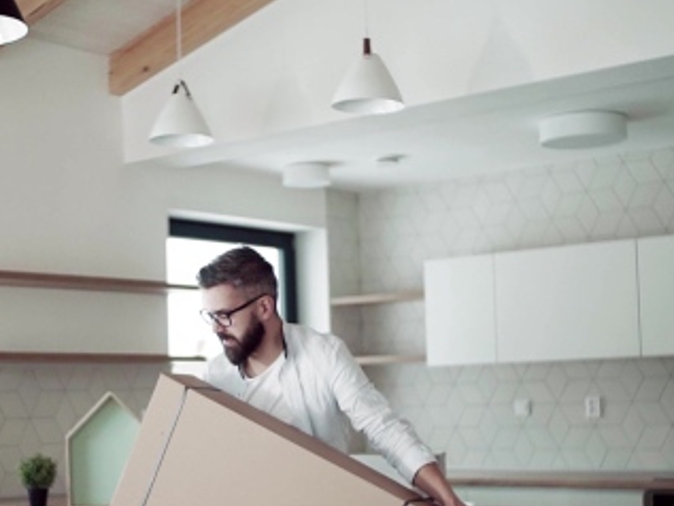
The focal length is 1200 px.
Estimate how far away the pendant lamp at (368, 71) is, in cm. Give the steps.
Edges: (368, 36), (368, 114)
Actual size ≈ 25.6 cm
Apparent size = 114 − 36 = 78 px
Depth = focal length × actual size / apparent size = 1200 × 25.6 / 78 = 393.8 cm
